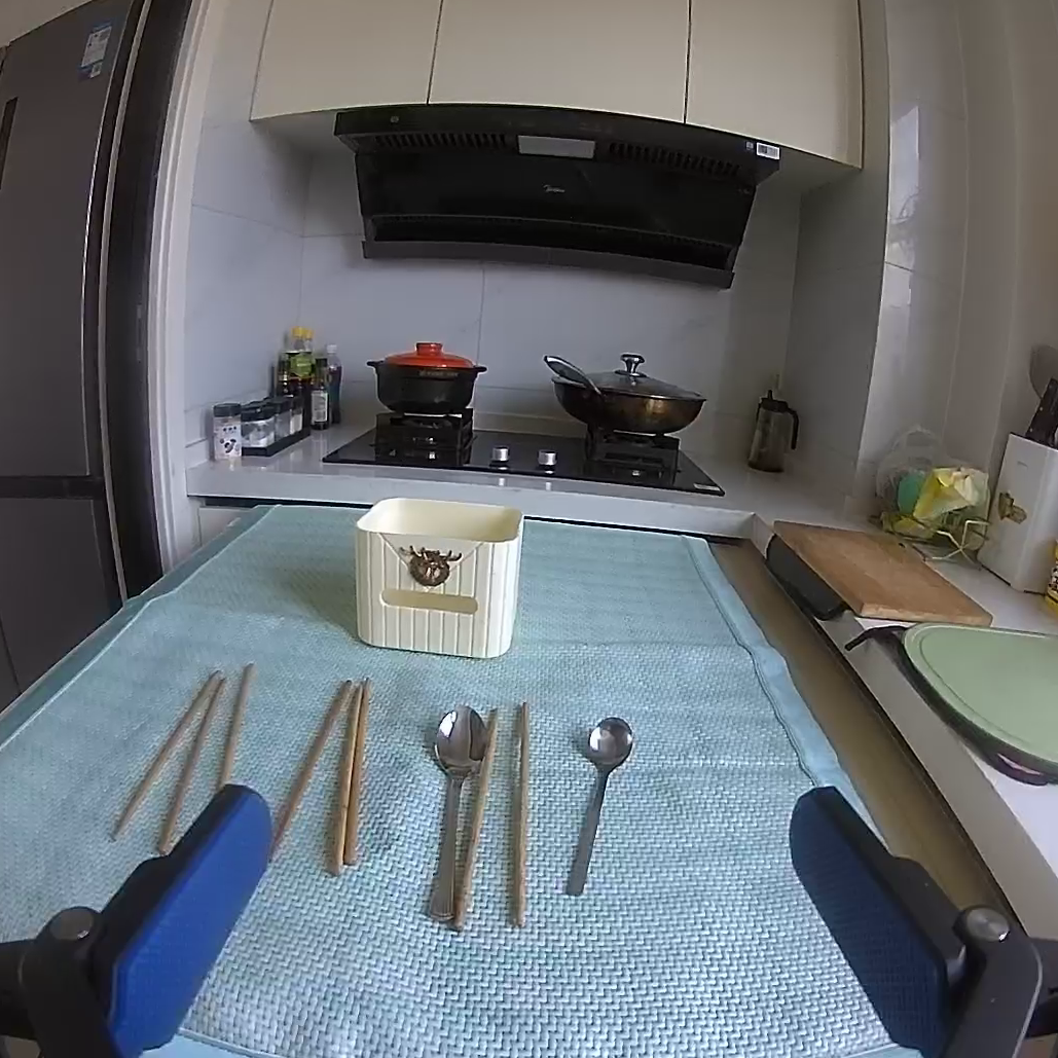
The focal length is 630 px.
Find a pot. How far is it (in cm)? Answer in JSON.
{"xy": [626, 402], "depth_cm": 114.8}
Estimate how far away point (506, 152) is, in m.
1.104
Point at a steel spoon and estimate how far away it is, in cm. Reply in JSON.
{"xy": [609, 745], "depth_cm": 50.1}
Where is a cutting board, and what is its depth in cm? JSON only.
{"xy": [877, 574], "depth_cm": 74.4}
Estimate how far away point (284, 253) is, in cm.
127.9
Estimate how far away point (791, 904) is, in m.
0.363
